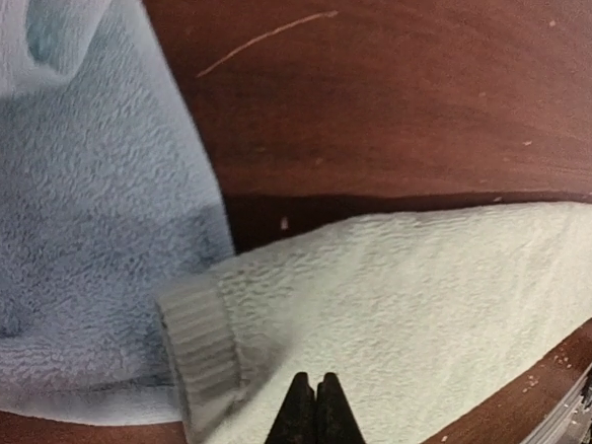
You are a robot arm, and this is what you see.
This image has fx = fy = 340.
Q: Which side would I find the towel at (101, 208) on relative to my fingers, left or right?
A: Left.
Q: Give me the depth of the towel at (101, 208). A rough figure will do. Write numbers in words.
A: Eight centimetres.
